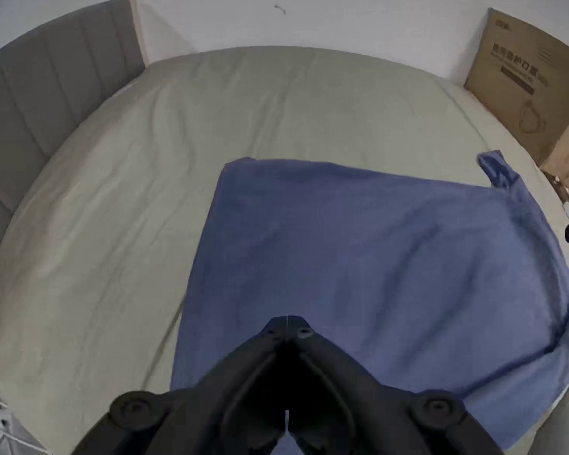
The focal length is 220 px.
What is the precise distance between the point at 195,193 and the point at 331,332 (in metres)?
0.207

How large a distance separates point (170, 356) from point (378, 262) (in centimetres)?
21.1

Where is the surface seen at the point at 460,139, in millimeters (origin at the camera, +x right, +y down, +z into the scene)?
(390, -196, 361)

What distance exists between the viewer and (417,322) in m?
0.172

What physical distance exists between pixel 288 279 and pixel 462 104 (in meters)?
0.827

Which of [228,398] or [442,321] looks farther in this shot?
[442,321]

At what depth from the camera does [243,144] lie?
29.6 centimetres

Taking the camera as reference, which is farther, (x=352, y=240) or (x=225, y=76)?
(x=225, y=76)

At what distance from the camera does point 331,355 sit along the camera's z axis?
0.072 m

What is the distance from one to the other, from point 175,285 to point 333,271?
148mm

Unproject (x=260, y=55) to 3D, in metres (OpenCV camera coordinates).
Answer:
(-0.081, -0.579, 0.592)

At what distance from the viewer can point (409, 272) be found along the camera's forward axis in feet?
0.656

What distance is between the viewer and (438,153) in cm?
31.6

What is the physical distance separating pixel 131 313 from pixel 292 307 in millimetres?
153

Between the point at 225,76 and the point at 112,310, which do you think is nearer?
the point at 112,310

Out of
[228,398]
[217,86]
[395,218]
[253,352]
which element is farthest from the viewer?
[217,86]

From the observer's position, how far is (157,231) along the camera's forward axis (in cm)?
21.6

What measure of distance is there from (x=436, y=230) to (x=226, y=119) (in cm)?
35.7

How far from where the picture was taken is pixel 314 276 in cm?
19.6

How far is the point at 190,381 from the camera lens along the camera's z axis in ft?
0.460

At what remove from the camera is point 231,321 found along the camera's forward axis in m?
0.171

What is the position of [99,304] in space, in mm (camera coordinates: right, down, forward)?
(-193, 79, 167)

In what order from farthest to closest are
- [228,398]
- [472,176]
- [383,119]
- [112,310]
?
[383,119], [472,176], [112,310], [228,398]
